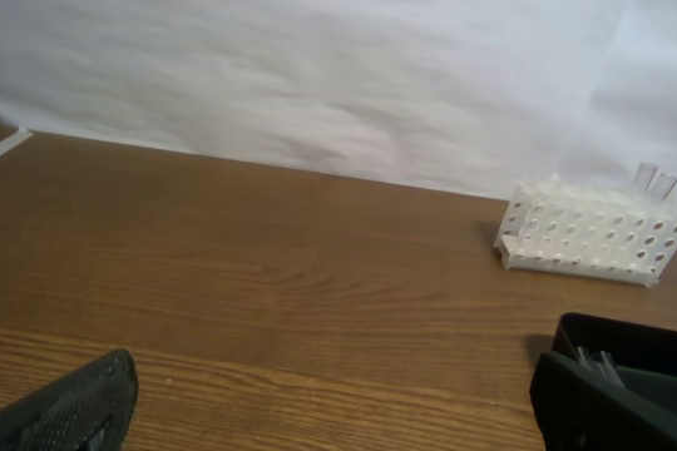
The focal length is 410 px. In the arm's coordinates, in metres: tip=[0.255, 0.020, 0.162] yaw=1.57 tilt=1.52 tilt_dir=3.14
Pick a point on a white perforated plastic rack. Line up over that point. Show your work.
White perforated plastic rack: at (581, 231)
Going straight down, the gripper lands: below the picture
Gap right in the picture ≈ 0.277 m
Gap up in the picture ≈ 0.324 m
Picture right, in the arm's axes = (cos(yaw), sin(yaw)) = (cos(1.57), sin(1.57)) = (0.001, 1.000)
Picture up, in the arm's axes = (-sin(yaw), cos(yaw)) = (-1.000, 0.001)
Move = gap right × picture right + gap up × picture up = 0.277 × (0.001, 1.000) + 0.324 × (-1.000, 0.001) = (-0.324, 0.277) m
Goal = tip + move = (0.255, 0.020) + (-0.324, 0.277) = (-0.069, 0.297) m
Distance to move = √((-0.324)² + 0.277²) = 0.426 m
Lined up already (within 0.02 m)? 0.426 ≥ 0.02, so no
